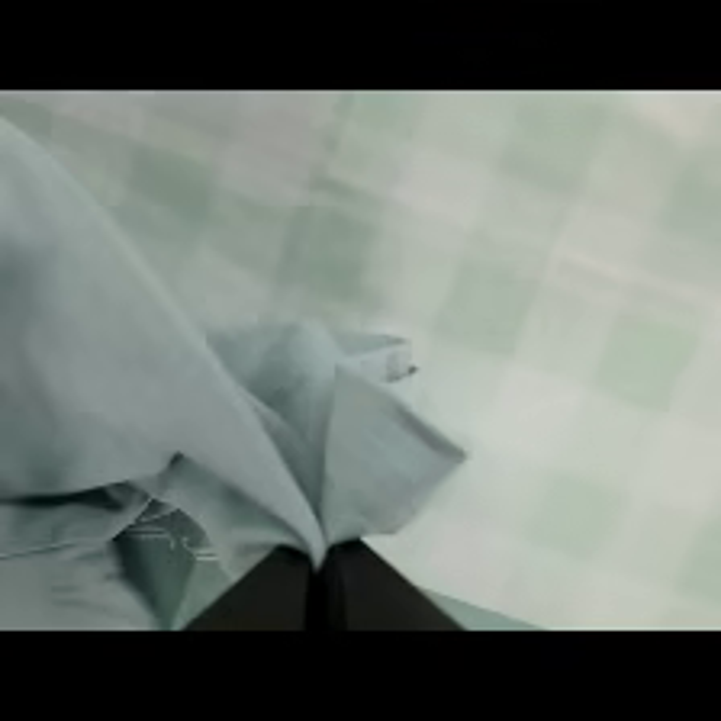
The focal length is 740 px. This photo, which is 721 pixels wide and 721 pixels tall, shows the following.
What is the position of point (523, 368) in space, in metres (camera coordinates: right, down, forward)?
(0.100, -0.016, 0.351)

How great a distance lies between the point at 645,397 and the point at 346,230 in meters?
0.16

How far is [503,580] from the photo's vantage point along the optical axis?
1.212 ft

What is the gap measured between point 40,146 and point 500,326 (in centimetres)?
23.0

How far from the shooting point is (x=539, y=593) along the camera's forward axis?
1.212 ft

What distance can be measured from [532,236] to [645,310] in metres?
0.06

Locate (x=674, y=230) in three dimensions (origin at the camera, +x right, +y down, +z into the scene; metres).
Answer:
(0.164, -0.078, 0.337)

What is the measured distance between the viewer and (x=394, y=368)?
1.144ft

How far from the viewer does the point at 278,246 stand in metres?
0.35

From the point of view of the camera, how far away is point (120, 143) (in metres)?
0.34

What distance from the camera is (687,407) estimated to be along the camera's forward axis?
350 millimetres

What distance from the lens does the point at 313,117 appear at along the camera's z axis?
33.6 cm

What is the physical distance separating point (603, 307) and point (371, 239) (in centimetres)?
11.2

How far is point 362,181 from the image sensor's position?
34.0 centimetres

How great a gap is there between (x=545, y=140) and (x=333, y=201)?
0.10 metres

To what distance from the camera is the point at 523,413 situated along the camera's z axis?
0.35 metres

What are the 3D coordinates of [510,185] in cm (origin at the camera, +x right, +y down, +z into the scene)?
(9.0, -9.9, 33.7)

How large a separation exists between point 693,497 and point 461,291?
15.1 cm
